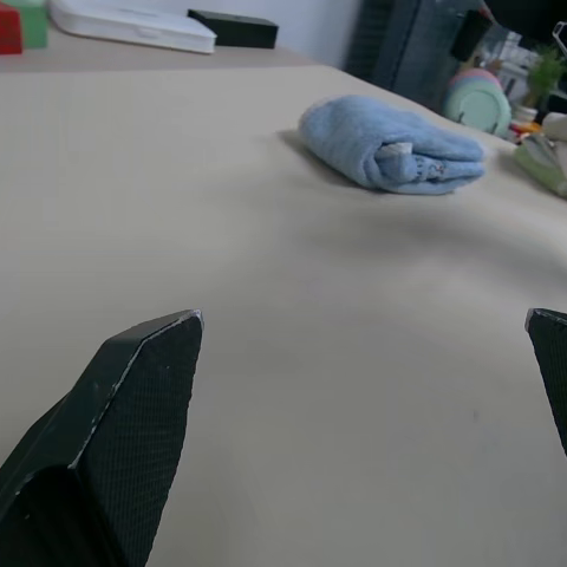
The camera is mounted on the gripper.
What distance separates the towel @ column 386, row 148 from the camera?
1: 54.1 in 2: 23.4 in 3: 35.6 in 4: 15.4 in
=> 4
How long is the towel @ column 386, row 148 in reality?
1: 7.1 in 2: 2.6 in 3: 1.5 in 4: 4.3 in
=> 1
